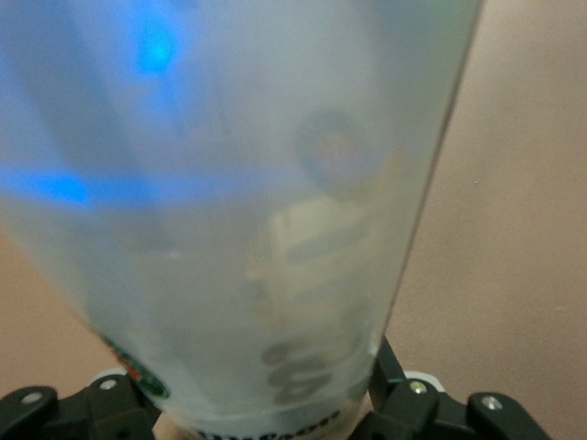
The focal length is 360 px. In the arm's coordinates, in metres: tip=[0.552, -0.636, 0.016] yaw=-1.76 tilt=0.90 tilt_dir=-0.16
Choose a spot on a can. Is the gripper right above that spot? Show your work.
Can: at (230, 211)
Where the gripper would land: (274, 358)
Gap right in the image ≈ -0.002 m
Gap up in the image ≈ -0.004 m
Image right, in the arm's axes = (cos(yaw), sin(yaw)) = (cos(-1.76), sin(-1.76)) = (-0.188, -0.982)
Image up, in the arm's axes = (-sin(yaw), cos(yaw)) = (0.982, -0.188)
Move = gap right × image right + gap up × image up = -0.002 × (-0.188, -0.982) + (-0.004) × (0.982, -0.188) = (-0.004, 0.003) m
Target = tip + move = (0.552, -0.636) + (-0.004, 0.003) = (0.548, -0.633) m
Length of the move = √((-0.004)² + 0.003²) = 0.005 m
Lined up (within 0.02 m)? 0.005 < 0.02, so yes
